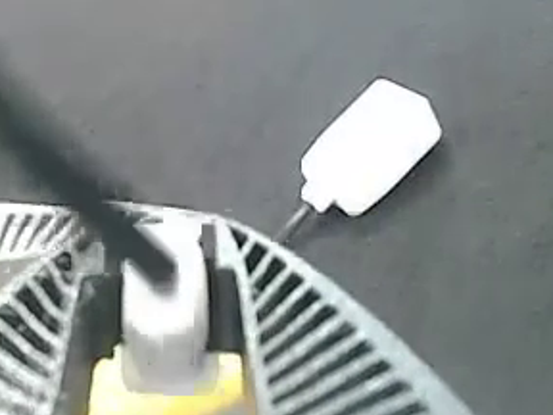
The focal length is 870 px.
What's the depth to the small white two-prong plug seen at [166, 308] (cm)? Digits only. 11.5
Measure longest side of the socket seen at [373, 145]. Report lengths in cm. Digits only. 5.9
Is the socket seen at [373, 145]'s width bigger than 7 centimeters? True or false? False.
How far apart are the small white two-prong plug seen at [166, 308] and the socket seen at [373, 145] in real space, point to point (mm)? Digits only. 212
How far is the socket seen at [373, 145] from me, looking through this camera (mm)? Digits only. 317
